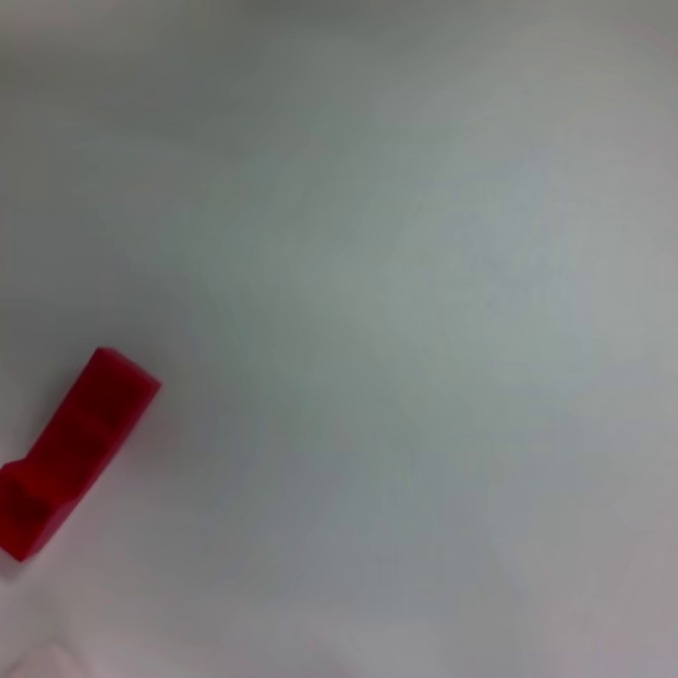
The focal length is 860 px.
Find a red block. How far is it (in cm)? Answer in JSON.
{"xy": [36, 490], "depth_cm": 18.8}
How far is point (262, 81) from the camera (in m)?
0.225
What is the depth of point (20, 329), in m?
0.208
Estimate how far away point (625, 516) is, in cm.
19.9
